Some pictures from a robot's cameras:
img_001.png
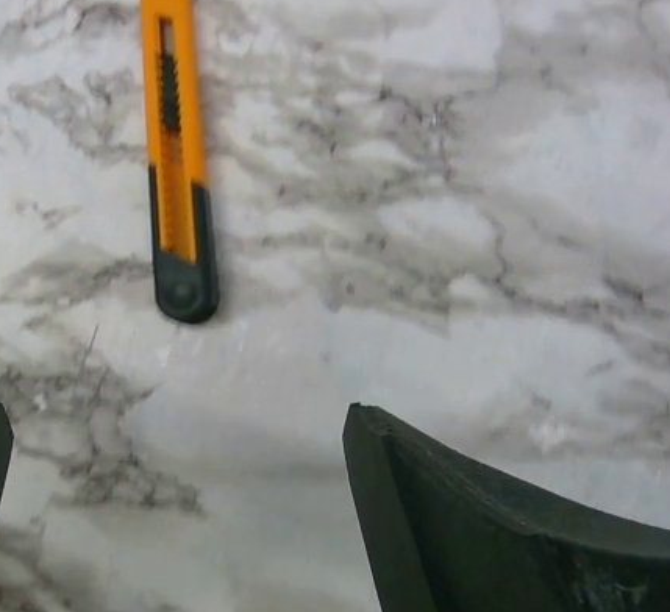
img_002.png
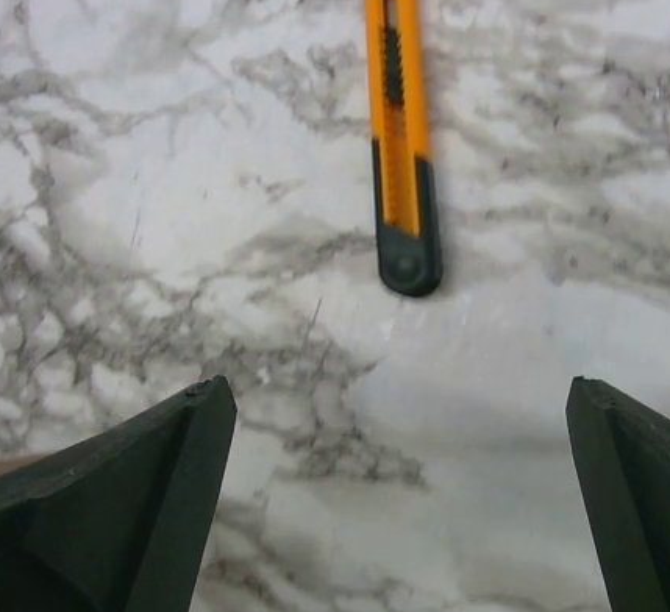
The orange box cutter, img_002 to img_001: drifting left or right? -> left
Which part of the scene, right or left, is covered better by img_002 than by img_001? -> left
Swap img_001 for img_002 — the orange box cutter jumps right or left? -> right
